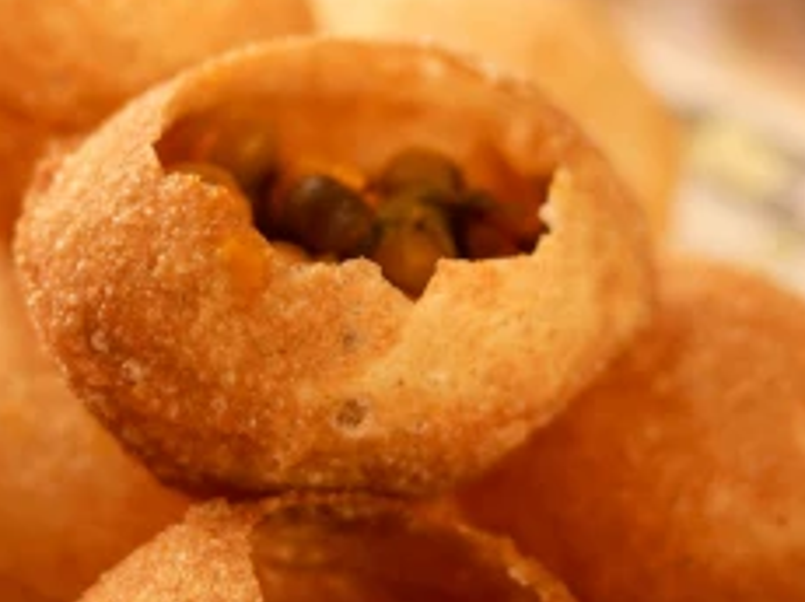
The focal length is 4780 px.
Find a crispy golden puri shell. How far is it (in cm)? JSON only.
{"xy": [323, 330], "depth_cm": 39.9}
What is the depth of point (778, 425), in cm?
43.6
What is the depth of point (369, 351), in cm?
39.9
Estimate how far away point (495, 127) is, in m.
0.421
